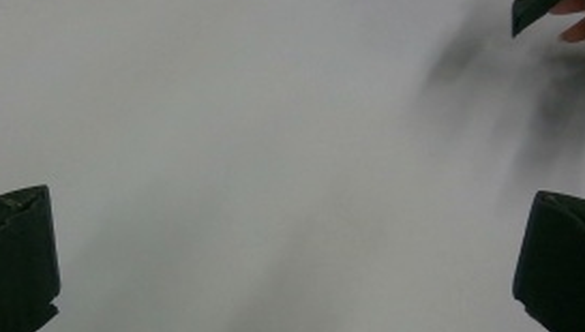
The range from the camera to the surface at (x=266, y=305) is twenty-three centimetres.
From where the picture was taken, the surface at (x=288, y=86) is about thirty-three centimetres away.
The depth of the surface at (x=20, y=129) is twenty-seven centimetres.
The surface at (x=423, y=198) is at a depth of twenty-nine centimetres.
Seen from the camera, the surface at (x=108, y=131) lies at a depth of twenty-eight centimetres.
